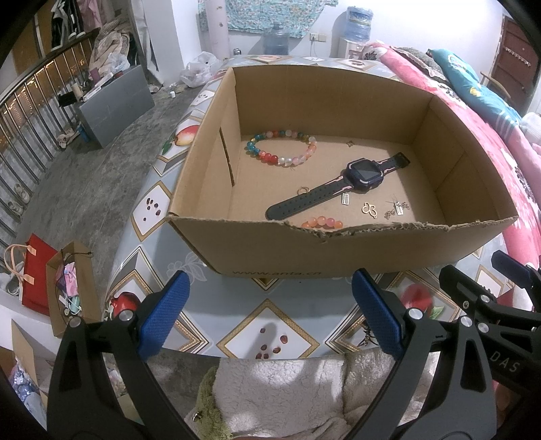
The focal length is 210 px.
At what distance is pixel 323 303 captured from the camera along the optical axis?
17.9 cm

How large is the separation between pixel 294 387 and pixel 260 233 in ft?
0.561

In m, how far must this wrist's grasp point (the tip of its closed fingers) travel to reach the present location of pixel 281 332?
0.080

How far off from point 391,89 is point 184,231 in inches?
11.99

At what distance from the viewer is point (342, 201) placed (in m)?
0.235

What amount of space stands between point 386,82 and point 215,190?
0.263 meters

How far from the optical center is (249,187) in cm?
24.8

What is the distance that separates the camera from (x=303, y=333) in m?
0.166

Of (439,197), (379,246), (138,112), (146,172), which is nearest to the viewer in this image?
(379,246)

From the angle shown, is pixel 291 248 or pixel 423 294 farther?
pixel 423 294

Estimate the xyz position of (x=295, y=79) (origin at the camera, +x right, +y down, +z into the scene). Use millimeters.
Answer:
(29, -174, 224)

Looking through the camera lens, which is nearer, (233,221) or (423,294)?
(233,221)

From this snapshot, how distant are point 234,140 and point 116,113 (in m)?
1.472

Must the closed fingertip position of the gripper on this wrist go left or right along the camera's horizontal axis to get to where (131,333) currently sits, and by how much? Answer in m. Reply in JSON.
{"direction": "left", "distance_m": 0.051}

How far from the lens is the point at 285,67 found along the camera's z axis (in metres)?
0.210

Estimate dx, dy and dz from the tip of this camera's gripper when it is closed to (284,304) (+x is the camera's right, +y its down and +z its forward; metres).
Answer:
(0.011, 0.047, 0.049)

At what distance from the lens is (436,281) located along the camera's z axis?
0.179 meters

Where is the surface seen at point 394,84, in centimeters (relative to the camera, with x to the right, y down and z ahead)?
(16.9, -18.2, 20.9)

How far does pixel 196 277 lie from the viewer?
19.3 cm

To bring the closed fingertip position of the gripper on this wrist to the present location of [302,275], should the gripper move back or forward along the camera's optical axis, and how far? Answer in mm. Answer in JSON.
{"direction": "forward", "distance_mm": 44}

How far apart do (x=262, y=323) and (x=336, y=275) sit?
8.2 cm

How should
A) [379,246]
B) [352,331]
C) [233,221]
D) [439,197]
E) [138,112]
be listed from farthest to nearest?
1. [138,112]
2. [439,197]
3. [352,331]
4. [379,246]
5. [233,221]

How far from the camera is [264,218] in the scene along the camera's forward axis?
22.7cm

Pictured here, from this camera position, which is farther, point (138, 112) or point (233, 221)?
point (138, 112)

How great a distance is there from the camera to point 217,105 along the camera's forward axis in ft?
0.534

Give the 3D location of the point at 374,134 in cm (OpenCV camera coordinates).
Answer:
(16.4, -13.0, 28.8)

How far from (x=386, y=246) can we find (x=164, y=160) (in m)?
0.308
